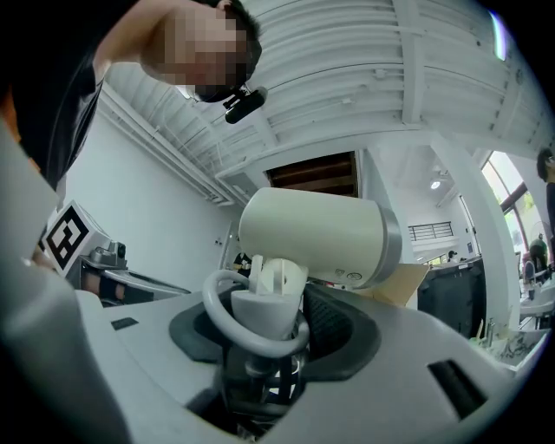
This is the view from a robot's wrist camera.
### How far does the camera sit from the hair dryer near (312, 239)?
8.7 centimetres from the camera.

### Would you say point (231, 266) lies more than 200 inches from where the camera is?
no

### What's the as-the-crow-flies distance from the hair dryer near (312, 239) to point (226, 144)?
Approximately 213.8 centimetres.

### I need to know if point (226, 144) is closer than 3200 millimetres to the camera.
yes

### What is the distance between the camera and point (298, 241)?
I'd estimate 9.1 centimetres.

